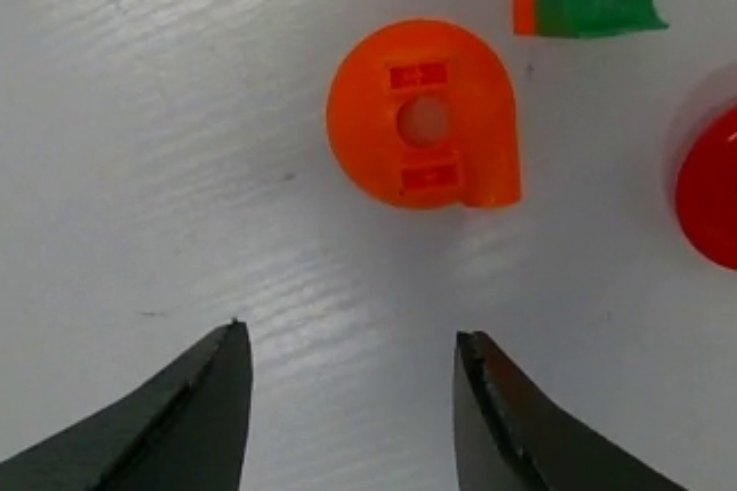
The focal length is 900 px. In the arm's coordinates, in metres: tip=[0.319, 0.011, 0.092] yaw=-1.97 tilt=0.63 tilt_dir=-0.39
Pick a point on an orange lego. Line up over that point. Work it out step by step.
Orange lego: at (420, 99)
Spot straight below the gripper: (367, 228)
Gap right in the picture ≈ 0.013 m
Gap up in the picture ≈ 0.034 m
Picture right, in the arm's axes = (cos(yaw), sin(yaw)) = (cos(-1.97), sin(-1.97)) = (-0.389, -0.921)
Picture up, in the arm's axes = (-sin(yaw), cos(yaw)) = (0.921, -0.389)
Move = gap right * picture right + gap up * picture up = 0.013 * (-0.389, -0.921) + 0.034 * (0.921, -0.389) = (0.026, -0.025) m
Goal = tip + move = (0.319, 0.011) + (0.026, -0.025) = (0.345, -0.014) m
Length of the move = sqrt(0.026^2 + (-0.025)^2) = 0.036 m
Lined up already (within 0.02 m)? 0.036 >= 0.02, so no
